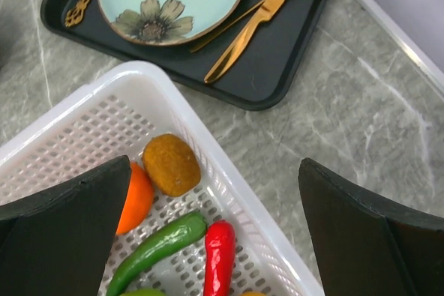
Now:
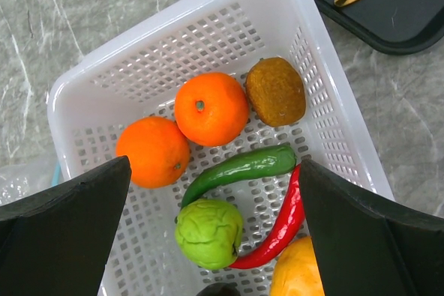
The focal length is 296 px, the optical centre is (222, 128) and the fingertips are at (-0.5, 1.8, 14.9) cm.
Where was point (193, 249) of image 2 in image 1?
out of view
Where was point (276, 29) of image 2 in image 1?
[157, 111]
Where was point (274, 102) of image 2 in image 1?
[167, 173]
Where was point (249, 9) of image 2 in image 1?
[126, 98]
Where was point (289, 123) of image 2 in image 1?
[189, 189]
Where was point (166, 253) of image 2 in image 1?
out of view
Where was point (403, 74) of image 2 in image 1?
[274, 124]
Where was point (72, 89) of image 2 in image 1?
out of view
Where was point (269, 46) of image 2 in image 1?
[159, 126]
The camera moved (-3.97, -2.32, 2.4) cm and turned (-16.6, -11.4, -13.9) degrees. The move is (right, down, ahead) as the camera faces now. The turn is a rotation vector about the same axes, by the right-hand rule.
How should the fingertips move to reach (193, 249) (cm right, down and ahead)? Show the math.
In image 1: out of view, so can't triangulate
Estimated depth ~ 27.9 cm
Right of the camera = (x - centre x) * depth / focal length = (193 - 222) * 27.9 / 296 = -2.7 cm
Down from the camera = (y - centre y) * depth / focal length = (249 - 128) * 27.9 / 296 = 11.4 cm
From the fingertips = (right, down, depth) - fingertips = (-2.7, 11.4, 27.9) - (-0.5, 1.8, 14.9) = (-2.2, 9.6, 13.0) cm
Between the fingers? no
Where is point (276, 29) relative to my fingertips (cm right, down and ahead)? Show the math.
In image 1: (157, 111)
Lens distortion: small
With the camera's turn undone = (157, 111) rotated by (16.6, 11.4, 13.9) degrees = (231, 14)
Disparity in x = 231 - 276 = -45 px
Pixels from centre = 231 - 222 = 9 px
Depth = (focal length * move right - pixels from centre * move ahead) / disparity = (296 * (-3.97) - 9 * 2.4) / (-45) = (-1175.12 - 21.6) / (-45) = -1196.72 / (-45) = 26.6 cm
Right of the camera = (x - centre x) * depth / focal length = (276 - 222) * 26.6 / 296 = 4.9 cm
Down from the camera = (y - centre y) * depth / focal length = (29 - 128) * 26.6 / 296 = -8.9 cm
From the fingertips = (right, down, depth) - fingertips = (4.9, -8.9, 26.6) - (-0.5, 1.8, 14.9) = (5.4, -10.7, 11.7) cm
Between the fingers? no
